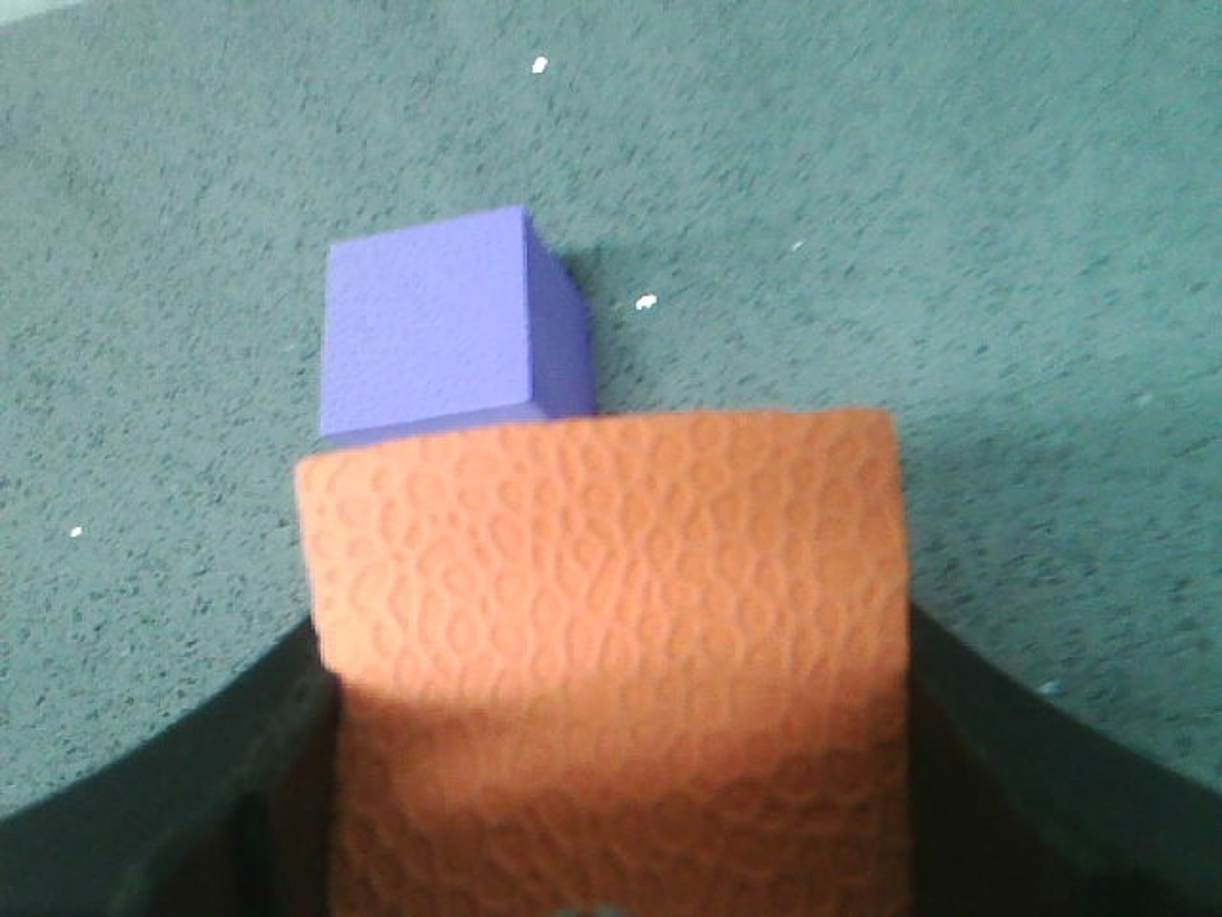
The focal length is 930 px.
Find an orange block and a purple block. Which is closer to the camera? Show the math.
Orange block: at (600, 574), depth ≈ 8.9 cm
Purple block: at (449, 327), depth ≈ 25.0 cm
Comparison: 8.9 < 25.0
Closer to the camera: orange block
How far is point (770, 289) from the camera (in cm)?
29.3
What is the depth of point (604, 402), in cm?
29.3
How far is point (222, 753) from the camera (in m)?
0.076
